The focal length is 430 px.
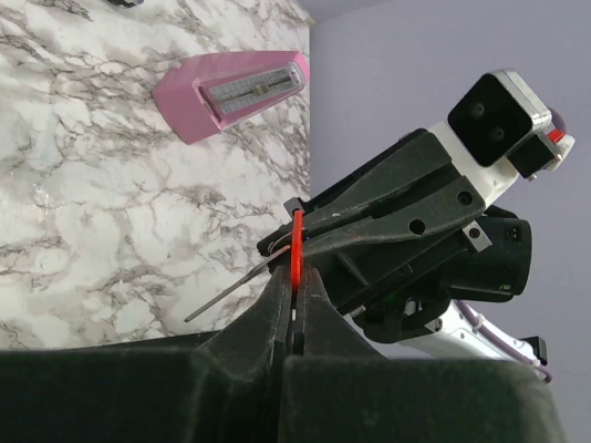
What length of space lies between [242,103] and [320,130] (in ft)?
1.57

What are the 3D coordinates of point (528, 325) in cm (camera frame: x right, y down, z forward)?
(43.0, 19.1, 77.3)

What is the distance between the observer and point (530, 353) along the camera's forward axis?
0.46m

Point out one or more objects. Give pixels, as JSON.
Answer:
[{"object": "slim grey keys", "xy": [219, 297]}, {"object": "red keyring", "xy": [294, 257]}]

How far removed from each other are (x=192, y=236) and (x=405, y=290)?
387mm

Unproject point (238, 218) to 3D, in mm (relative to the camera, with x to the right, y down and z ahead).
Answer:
(-96, -5, 739)

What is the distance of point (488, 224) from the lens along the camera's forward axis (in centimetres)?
29.8

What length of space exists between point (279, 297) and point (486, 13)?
3.218ft

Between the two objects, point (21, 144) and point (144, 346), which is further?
point (144, 346)

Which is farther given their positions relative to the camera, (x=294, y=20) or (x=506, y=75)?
(x=294, y=20)

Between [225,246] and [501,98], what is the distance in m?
0.54

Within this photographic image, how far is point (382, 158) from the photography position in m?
0.24

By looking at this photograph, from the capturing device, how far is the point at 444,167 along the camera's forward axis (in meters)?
0.23

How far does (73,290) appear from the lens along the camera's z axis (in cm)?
47.6

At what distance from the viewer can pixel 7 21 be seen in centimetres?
43.7

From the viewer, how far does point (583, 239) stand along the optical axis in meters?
0.75

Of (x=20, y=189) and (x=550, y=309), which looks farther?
(x=550, y=309)

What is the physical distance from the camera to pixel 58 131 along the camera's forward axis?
473 millimetres
